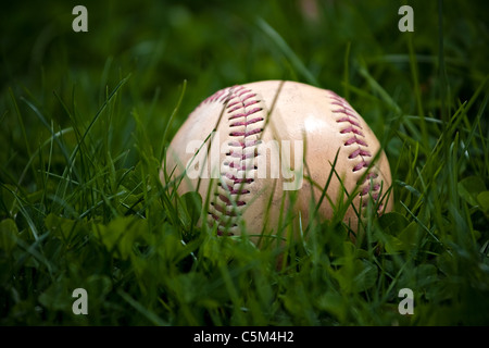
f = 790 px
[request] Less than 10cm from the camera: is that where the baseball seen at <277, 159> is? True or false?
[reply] false
